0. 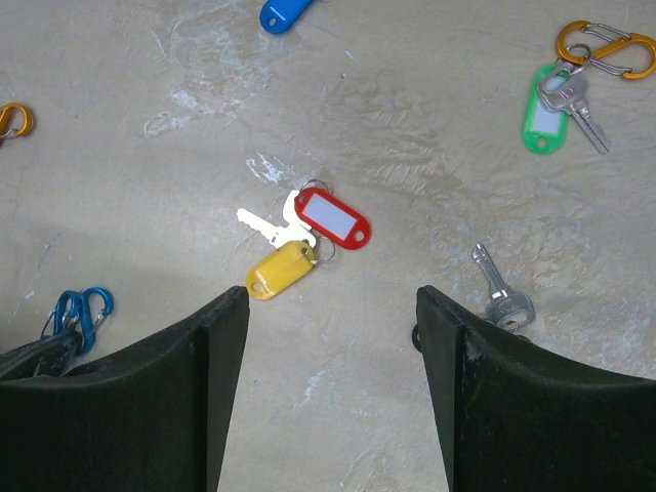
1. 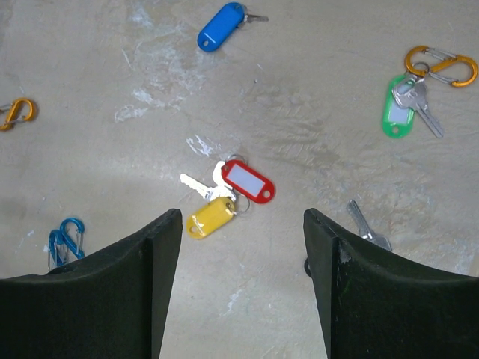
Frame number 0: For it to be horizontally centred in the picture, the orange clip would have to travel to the right.
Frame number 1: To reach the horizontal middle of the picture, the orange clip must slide right.
